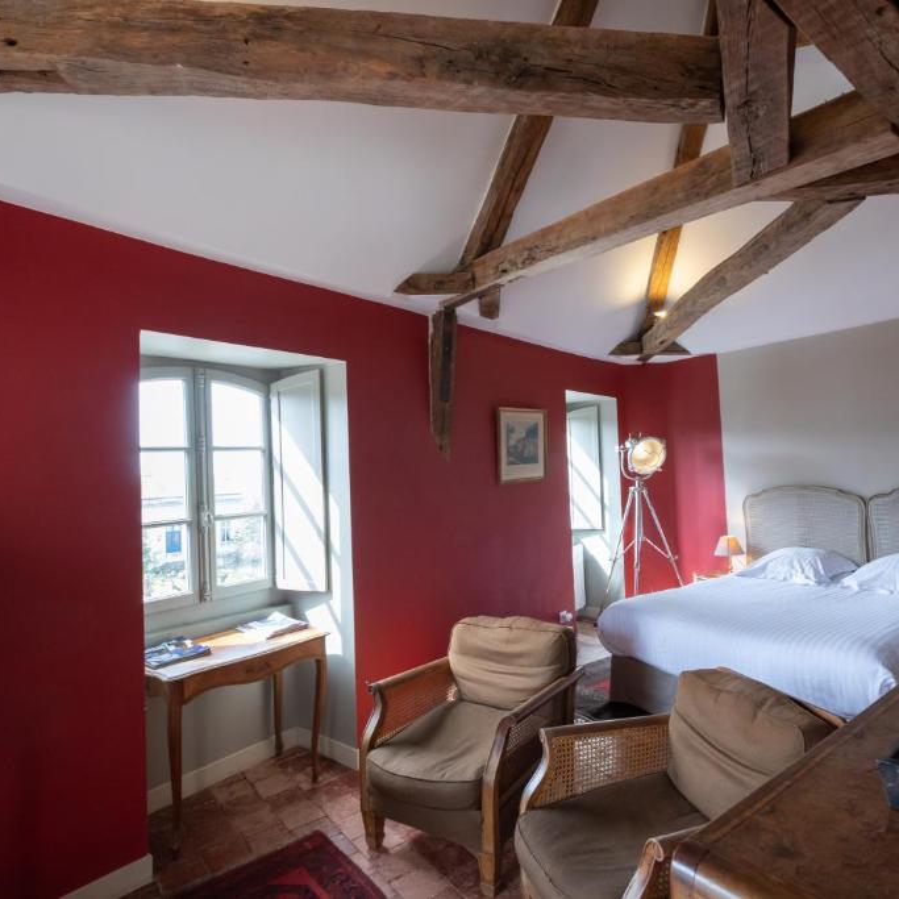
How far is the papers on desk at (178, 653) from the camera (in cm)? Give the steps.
Opposite edges: (145, 664), (210, 647)
True size ≈ 33.0 cm
Apparent size = √((210 − 145)² + (664 − 647)²) = 67 px
Focal length ≈ 580 px
Distance = focal length × true size / apparent size = 580 × 33.0 / 67 = 285.7 cm
